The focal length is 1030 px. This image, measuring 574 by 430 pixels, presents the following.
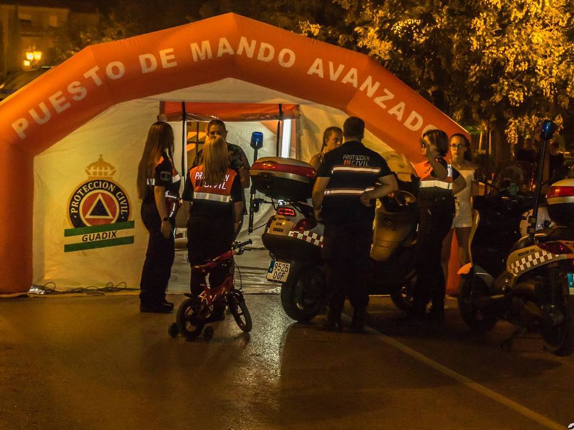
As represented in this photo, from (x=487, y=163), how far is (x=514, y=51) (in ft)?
52.1

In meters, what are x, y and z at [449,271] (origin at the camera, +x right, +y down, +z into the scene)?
(1.82, 0.64, 11.50)

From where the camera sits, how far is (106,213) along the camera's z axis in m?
11.6

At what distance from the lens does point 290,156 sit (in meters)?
15.4

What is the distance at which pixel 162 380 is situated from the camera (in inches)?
291

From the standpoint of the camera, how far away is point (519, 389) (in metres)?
7.28

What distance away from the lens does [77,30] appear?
250 feet

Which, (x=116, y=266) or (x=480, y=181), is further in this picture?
(x=116, y=266)

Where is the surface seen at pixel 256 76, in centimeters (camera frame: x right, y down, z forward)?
(-34, -153, 1130)

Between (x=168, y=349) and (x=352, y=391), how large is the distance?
6.43 ft

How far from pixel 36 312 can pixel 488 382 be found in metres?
4.73

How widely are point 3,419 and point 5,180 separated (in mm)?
4757

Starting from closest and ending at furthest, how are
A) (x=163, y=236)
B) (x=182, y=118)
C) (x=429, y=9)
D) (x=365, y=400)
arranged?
(x=365, y=400)
(x=163, y=236)
(x=182, y=118)
(x=429, y=9)

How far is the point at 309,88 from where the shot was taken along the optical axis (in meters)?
11.3

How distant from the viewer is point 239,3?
4200 centimetres

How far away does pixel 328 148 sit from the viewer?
1158 centimetres

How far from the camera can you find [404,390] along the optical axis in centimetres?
719

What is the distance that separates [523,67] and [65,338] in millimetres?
16513

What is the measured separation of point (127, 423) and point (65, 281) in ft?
17.7

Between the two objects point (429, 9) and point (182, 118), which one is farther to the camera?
point (429, 9)

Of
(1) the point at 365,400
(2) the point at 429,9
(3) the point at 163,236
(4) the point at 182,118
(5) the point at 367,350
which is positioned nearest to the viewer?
(1) the point at 365,400

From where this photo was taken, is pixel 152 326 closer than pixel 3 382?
No

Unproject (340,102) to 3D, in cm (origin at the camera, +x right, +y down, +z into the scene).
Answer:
(60, -126, 1150)
